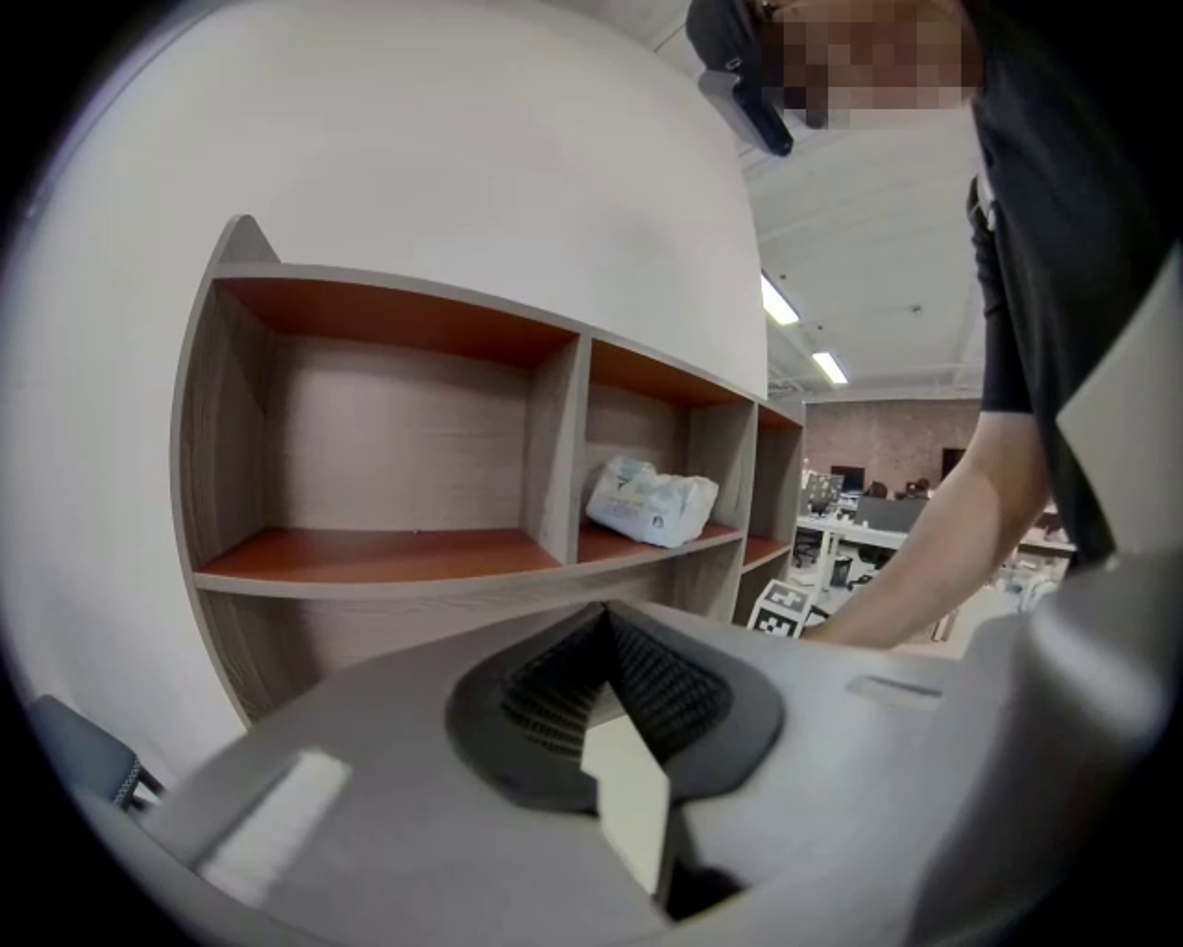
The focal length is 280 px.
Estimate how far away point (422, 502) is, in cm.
27.4
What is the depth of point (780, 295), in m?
1.606
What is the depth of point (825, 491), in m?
2.191
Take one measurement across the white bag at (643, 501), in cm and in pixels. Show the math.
Real size: about 15.0 cm
Edge pixels: (594, 489), (706, 518)
Size in the image = sqrt((706 - 594)^2 + (518 - 489)^2) = 116 px
